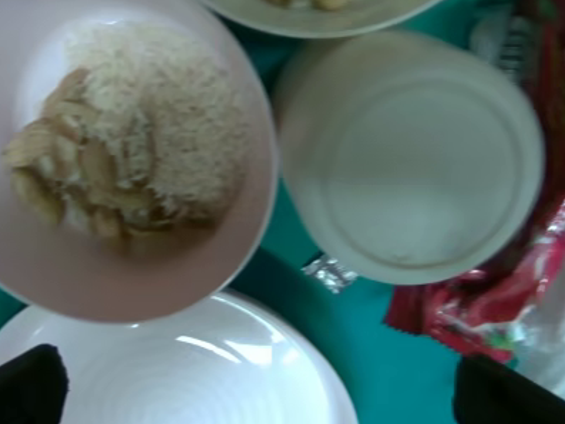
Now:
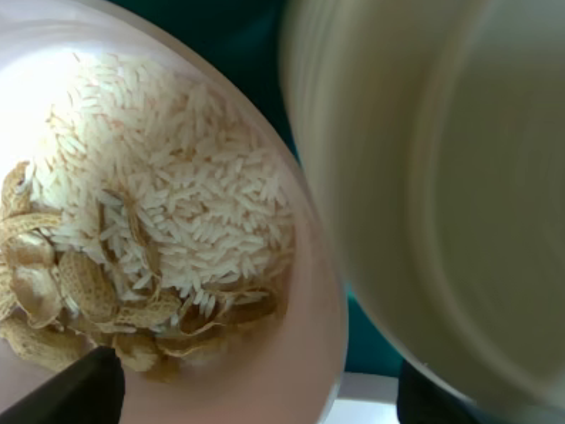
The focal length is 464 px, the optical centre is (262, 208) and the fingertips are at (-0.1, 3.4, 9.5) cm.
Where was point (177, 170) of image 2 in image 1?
[189, 118]
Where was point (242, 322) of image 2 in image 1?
[187, 227]
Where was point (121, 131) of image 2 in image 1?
[164, 81]
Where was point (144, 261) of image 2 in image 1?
[146, 164]
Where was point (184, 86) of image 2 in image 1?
[215, 72]
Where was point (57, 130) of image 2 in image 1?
[120, 61]
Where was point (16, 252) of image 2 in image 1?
[59, 125]
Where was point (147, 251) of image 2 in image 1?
[151, 159]
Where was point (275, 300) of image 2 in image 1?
[211, 222]
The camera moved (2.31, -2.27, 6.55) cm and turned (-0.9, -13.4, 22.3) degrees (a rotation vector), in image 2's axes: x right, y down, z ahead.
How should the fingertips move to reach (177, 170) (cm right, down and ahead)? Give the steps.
Match in image 1: (189, 118)
Lens distortion: small
Corrected for the turn = (189, 118) rotated by (0.9, 13.4, -22.3) degrees = (266, 125)
Parallax in x = 266 - 177 = 89 px
Pixels from centre = 266 - 262 = 4 px
Depth = (focal length * move right - pixels from centre * move ahead) / parallax = (464 * 2.31 - 4 * 6.55) / 89 = (1071.84 - 26.2) / 89 = 1045.64 / 89 = 11.7 cm
Right of the camera = (x - centre x) * depth / focal length = (177 - 262) * 11.7 / 464 = -2.1 cm
Down from the camera = (y - centre y) * depth / focal length = (170 - 208) * 11.7 / 464 = -1.0 cm
Offset = (right, down, depth) - fingertips = (-2.1, -1.0, 11.7) - (-0.1, 3.4, 9.5) = (-2.0, -4.4, 2.2) cm
Between the fingers? no
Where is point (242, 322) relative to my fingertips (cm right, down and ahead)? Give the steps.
Match in image 1: (187, 227)
Lens distortion: small
Corrected for the turn = (187, 227) rotated by (0.9, 13.4, -22.3) degrees = (305, 226)
Parallax in y = 226 - 322 = -96 px
Pixels from centre = 226 - 208 = 18 px
Depth = (focal length * move down - pixels from centre * move ahead) / parallax = (464 * (-2.27) - 18 * 6.55) / (-96) = (-1053.28 - 117.9) / (-96) = -1171.18 / (-96) = 12.2 cm
Right of the camera = (x - centre x) * depth / focal length = (242 - 262) * 12.2 / 464 = -0.5 cm
Down from the camera = (y - centre y) * depth / focal length = (322 - 208) * 12.2 / 464 = 3.0 cm
Offset = (right, down, depth) - fingertips = (-0.5, 3.0, 12.2) - (-0.1, 3.4, 9.5) = (-0.4, -0.4, 2.7) cm
Between the fingers? no
